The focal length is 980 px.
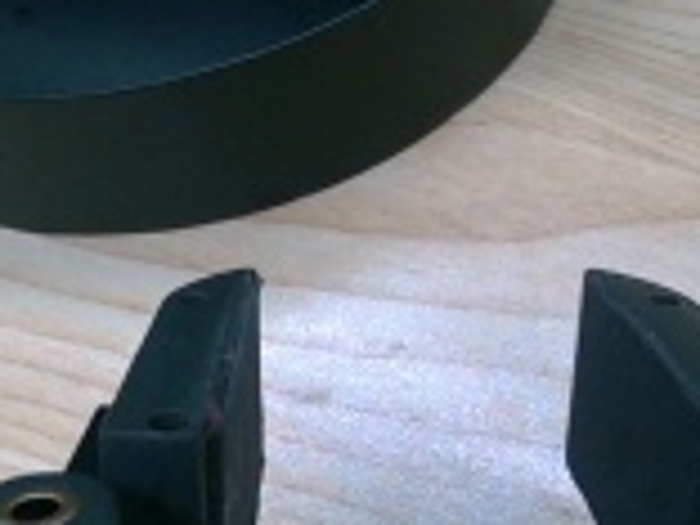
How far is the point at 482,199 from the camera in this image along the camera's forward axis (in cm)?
14.8

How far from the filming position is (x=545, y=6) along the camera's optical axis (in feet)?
0.549

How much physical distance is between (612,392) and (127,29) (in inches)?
4.83

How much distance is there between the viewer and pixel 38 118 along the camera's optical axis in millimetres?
132

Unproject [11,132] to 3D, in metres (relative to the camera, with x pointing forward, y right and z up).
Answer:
(0.135, -0.047, 0.018)

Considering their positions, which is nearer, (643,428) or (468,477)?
(643,428)

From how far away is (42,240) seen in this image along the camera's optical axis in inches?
6.13

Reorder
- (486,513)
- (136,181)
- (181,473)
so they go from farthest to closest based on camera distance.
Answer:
(136,181)
(486,513)
(181,473)

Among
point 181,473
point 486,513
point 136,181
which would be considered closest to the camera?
point 181,473

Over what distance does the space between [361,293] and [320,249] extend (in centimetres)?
1.1

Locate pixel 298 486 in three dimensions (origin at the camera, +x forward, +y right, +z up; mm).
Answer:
(124, -7, -29)

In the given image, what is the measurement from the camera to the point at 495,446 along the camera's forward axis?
0.124m

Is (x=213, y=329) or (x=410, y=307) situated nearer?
(x=213, y=329)

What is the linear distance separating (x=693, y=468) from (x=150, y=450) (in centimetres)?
4.2

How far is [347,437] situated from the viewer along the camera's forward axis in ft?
0.418

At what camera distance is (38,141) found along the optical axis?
5.37 inches

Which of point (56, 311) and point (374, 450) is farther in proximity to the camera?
point (56, 311)

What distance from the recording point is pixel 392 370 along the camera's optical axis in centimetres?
13.3

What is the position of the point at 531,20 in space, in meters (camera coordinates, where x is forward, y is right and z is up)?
(0.164, 0.030, 0.040)

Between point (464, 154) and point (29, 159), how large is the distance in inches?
2.57

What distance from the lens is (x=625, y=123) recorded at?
153 mm

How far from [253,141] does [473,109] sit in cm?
4.0

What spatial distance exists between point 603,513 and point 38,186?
9.2 cm
